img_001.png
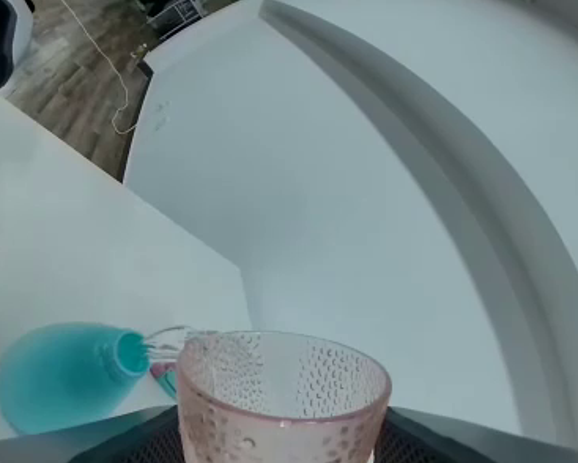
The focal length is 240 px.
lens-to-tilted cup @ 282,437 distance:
0.04 meters
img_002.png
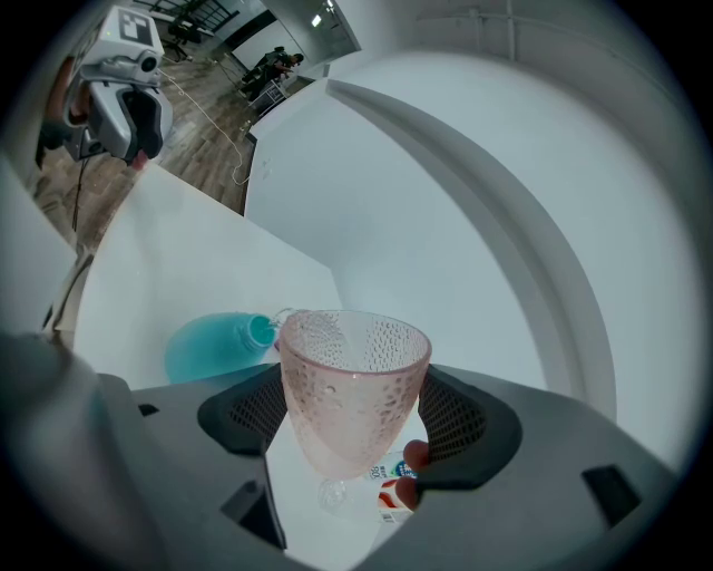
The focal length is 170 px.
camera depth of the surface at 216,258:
0.23 meters
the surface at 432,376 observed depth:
0.07 meters
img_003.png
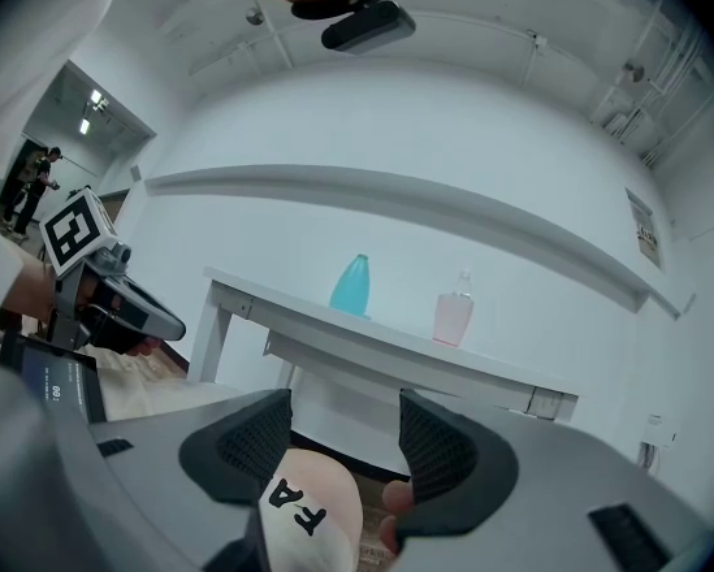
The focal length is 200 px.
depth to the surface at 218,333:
0.38 meters
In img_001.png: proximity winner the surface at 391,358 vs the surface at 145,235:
the surface at 145,235
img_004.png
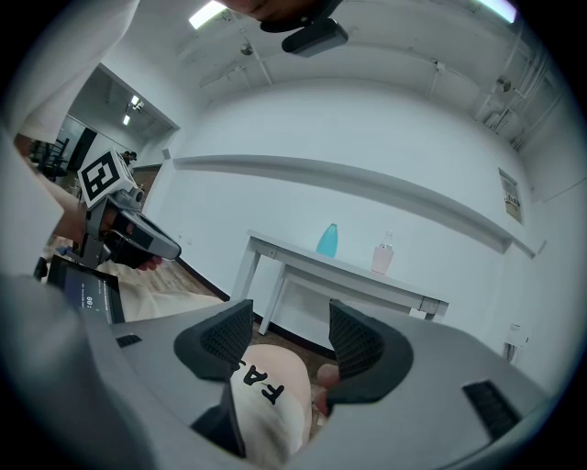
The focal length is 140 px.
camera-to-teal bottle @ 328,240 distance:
0.54 meters
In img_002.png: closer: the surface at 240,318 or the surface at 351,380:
the surface at 351,380
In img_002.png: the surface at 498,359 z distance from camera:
0.40 meters
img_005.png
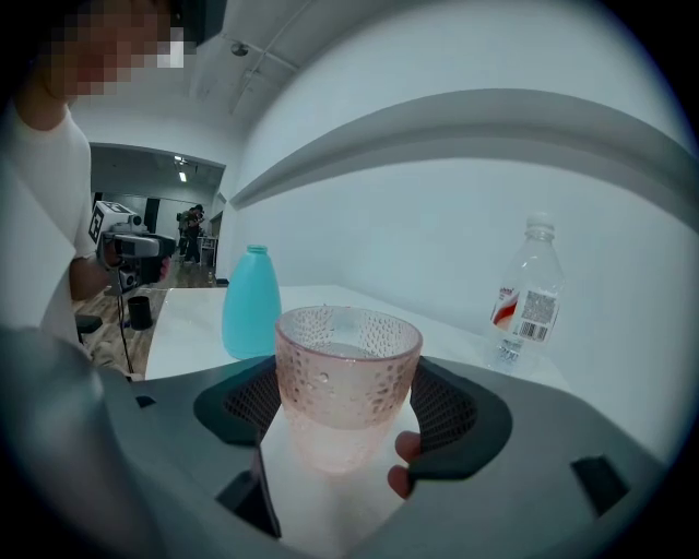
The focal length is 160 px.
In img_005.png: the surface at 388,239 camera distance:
0.63 meters
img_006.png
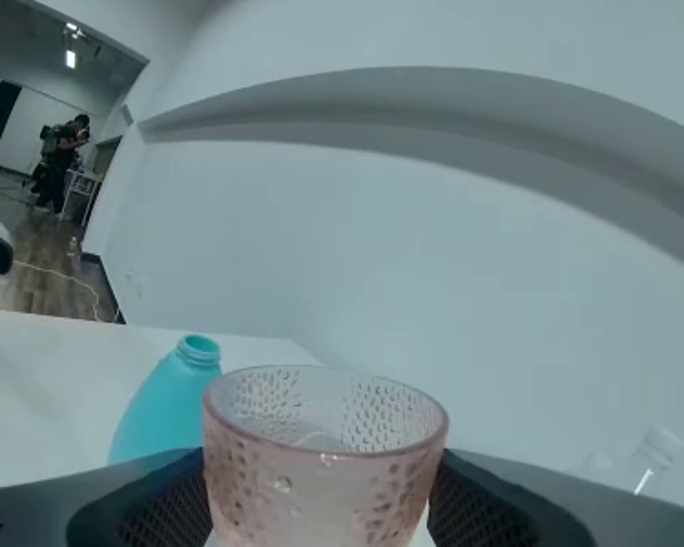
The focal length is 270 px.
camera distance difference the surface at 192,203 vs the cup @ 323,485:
1.25 meters
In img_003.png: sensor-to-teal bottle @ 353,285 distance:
0.42 meters
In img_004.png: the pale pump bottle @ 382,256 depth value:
0.47 meters
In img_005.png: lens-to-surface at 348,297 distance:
0.57 meters
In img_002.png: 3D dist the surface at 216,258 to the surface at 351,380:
0.30 meters
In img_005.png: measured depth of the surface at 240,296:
0.17 meters
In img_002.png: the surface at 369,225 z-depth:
0.71 meters
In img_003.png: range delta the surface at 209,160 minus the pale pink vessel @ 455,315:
0.87 meters
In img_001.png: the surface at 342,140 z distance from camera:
0.85 meters
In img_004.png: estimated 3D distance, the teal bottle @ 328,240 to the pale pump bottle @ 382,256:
0.22 meters
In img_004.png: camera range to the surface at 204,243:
1.45 meters
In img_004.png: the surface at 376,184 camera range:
1.02 meters
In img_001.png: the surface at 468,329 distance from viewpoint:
0.45 meters
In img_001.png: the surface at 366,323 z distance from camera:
0.53 meters
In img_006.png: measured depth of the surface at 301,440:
0.09 meters
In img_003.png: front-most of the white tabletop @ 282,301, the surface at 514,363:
the white tabletop @ 282,301
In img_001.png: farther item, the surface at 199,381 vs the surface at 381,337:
the surface at 381,337
